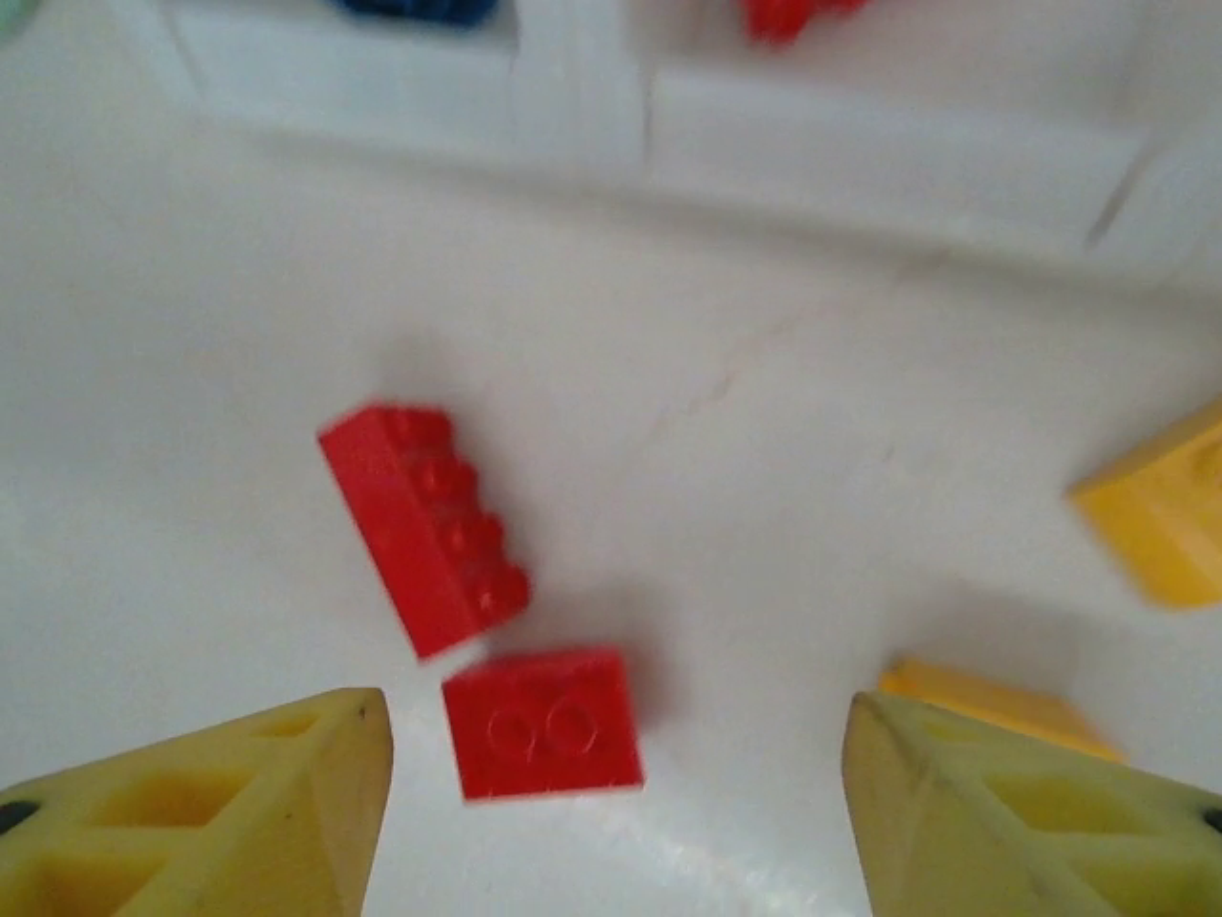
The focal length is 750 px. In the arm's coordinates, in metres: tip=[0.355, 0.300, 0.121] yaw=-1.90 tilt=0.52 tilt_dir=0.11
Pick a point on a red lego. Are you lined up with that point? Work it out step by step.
Red lego: pixel (434, 545)
Going straight down, the gripper lands at: (711, 589)
Gap right in the image ≈ -0.063 m
Gap up in the image ≈ 0.012 m
Image right, in the arm's axes = (cos(yaw), sin(yaw)) = (cos(-1.90), sin(-1.90)) = (-0.323, -0.946)
Image up, in the arm's axes = (-sin(yaw), cos(yaw)) = (0.946, -0.323)
Move = gap right × image right + gap up × image up = -0.063 × (-0.323, -0.946) + 0.012 × (0.946, -0.323) = (0.032, 0.056) m
Goal = tip + move = (0.355, 0.300) + (0.032, 0.056) = (0.387, 0.356) m
Length of the move = √(0.032² + 0.056²) = 0.064 m
Lined up (within 0.02 m)? 0.064 ≥ 0.02, so no
